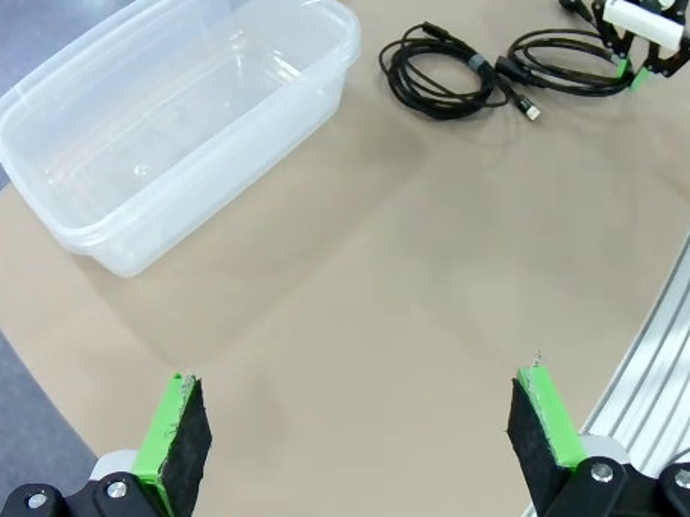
<question>The point at column 536, row 311 is how far from the camera?</question>
<answer>The depth is 48.0 centimeters.</answer>
<question>the camera and the point at column 8, row 455 more than 300 centimeters apart? Yes or no?</question>
<answer>No</answer>
<question>does the point at column 169, row 21 exceed 100 centimeters in distance from the camera
Yes or no?</question>
<answer>No</answer>
<question>Say which is nearer to the lens: the point at column 75, row 267 or the point at column 540, row 85.</question>
<answer>It's the point at column 75, row 267.</answer>
<question>Now find how far the point at column 540, row 85 is from the point at column 169, row 21.</question>
<answer>My estimate is 41.8 centimeters.</answer>
<question>Give me the range from the camera to the point at column 646, row 179.</question>
<answer>54.9 centimeters.</answer>
<question>Depth to the point at column 357, row 184, please.</question>
<answer>Looks like 53.3 centimeters.</answer>
